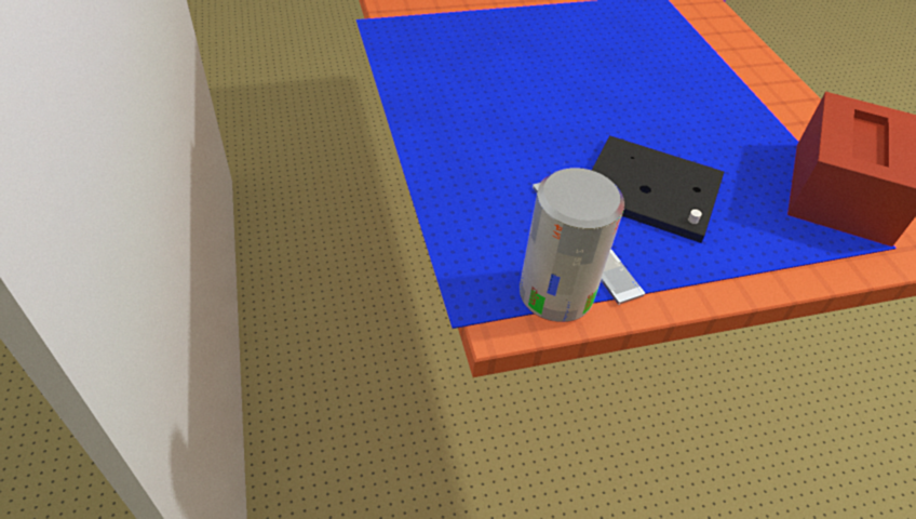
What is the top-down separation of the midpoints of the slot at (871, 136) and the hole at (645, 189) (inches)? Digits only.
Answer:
8.4
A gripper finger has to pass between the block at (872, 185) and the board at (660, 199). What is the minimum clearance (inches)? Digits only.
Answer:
2.8
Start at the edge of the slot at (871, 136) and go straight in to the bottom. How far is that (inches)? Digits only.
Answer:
0.4
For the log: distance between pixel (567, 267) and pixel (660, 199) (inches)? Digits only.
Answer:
8.0
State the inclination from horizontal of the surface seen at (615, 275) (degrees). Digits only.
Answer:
0
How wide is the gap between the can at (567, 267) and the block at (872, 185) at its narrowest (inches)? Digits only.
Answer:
9.4
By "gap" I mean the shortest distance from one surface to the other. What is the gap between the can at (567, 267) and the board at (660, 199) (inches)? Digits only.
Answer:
3.7
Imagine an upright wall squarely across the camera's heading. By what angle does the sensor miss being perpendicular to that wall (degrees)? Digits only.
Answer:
42
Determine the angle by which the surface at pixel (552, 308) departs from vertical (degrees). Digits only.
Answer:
0
